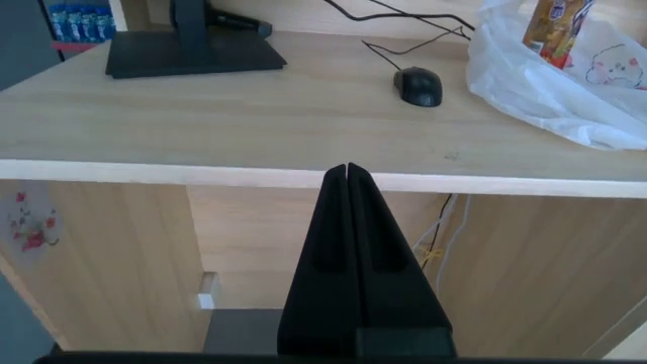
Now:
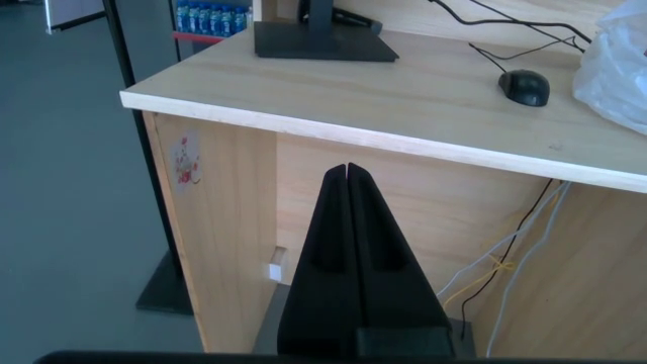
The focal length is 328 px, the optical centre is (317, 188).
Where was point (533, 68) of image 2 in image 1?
[425, 63]
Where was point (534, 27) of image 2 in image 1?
[423, 20]
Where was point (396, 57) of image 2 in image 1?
[284, 63]
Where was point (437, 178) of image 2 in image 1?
hidden
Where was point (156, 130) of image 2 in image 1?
out of view
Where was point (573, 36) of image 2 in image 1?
[460, 27]
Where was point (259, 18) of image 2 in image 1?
[123, 27]
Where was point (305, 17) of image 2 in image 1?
[177, 24]
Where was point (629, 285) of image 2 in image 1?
[537, 260]
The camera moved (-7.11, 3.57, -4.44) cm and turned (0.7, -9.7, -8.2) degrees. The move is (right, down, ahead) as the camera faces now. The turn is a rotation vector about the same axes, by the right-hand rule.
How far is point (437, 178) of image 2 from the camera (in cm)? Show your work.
In image 1: hidden, so can't triangulate
Depth ≈ 87.0 cm
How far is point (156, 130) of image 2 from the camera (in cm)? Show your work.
In image 1: out of view, so can't triangulate
Depth ≈ 37.9 cm
